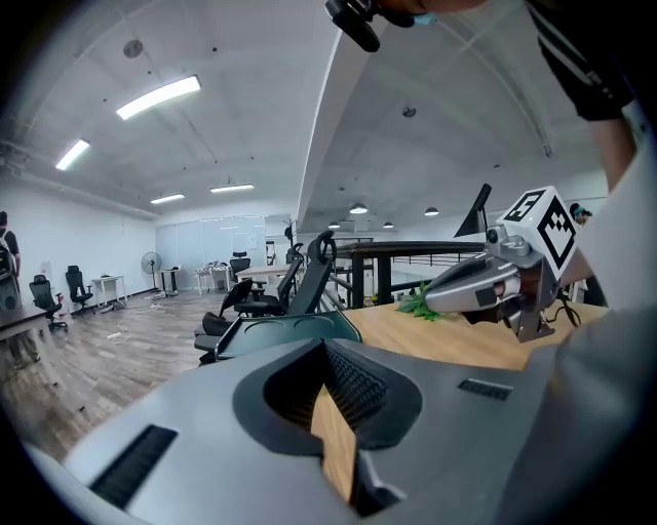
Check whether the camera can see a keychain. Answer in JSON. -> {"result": false}
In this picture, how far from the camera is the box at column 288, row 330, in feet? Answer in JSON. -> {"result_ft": 1.0}
